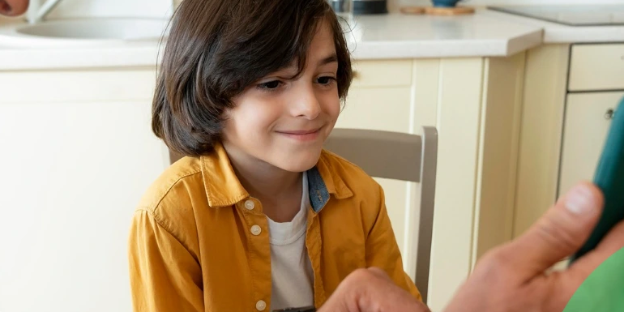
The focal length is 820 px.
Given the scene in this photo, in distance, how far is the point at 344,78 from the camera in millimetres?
1390

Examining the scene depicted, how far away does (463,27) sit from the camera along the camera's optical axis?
2.13 metres

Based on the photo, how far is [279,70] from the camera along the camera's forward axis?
1.19 m

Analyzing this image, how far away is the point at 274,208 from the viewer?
4.28 feet

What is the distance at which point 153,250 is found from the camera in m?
1.15

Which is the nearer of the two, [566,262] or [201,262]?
[566,262]

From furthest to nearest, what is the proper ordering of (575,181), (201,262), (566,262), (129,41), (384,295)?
(575,181)
(129,41)
(201,262)
(384,295)
(566,262)

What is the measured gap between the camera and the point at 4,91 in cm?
174

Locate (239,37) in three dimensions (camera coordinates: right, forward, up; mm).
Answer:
(-105, 1176, 171)

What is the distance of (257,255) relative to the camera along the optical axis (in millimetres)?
1241

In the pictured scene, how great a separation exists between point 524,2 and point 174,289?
197 cm

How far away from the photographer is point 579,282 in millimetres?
516

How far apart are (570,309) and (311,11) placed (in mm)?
787

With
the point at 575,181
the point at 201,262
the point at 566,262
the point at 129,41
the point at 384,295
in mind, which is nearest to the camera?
the point at 566,262

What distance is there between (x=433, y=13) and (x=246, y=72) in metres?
1.39

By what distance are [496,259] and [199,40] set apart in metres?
0.79

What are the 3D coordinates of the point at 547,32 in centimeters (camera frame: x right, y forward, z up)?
(59, 208, 31)

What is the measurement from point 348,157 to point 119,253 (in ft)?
2.52

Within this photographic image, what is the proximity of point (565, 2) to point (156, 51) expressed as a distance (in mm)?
1626

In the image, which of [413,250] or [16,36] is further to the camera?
[16,36]

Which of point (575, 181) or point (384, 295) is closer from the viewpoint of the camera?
point (384, 295)

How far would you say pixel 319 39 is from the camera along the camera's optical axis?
122 centimetres

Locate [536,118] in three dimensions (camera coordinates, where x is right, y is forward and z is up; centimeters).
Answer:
(58, 218, 10)
